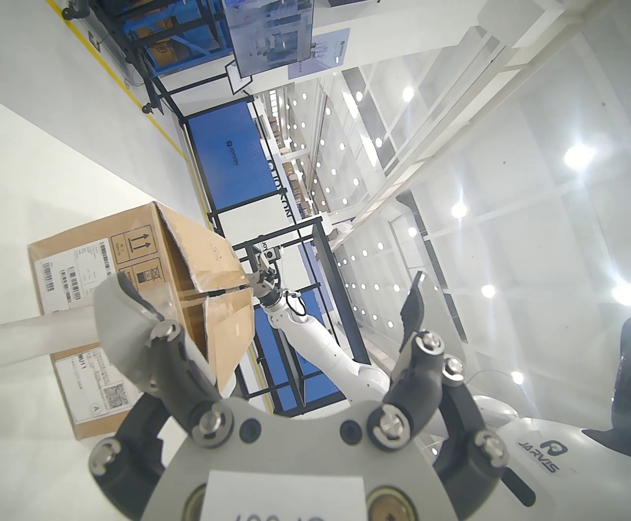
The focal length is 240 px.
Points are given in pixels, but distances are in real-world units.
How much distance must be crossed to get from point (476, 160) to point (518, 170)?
2.340 ft

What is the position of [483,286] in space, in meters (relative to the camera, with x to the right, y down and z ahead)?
(3.656, 0.441, 4.605)

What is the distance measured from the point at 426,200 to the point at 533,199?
189.8 cm

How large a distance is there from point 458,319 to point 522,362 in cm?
133.1

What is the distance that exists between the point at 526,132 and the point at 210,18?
4.814m

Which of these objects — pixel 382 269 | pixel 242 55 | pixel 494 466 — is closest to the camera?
pixel 494 466

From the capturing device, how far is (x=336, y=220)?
6.372 metres

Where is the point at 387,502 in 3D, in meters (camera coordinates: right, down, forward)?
(0.019, 0.053, 0.049)

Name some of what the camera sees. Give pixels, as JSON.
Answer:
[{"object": "pale translucent strip", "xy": [40, 337]}, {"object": "box", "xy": [143, 276]}]

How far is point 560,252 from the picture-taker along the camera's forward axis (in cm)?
356.4

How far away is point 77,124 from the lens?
1250mm

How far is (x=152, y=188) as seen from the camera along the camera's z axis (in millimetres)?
1990

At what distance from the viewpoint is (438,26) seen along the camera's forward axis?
3034 millimetres

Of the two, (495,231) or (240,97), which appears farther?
(495,231)

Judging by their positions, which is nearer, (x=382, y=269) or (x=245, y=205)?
(x=245, y=205)

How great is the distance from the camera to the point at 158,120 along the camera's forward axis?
2.536 m

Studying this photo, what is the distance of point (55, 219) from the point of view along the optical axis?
299 mm

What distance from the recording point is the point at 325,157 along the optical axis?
20.954ft
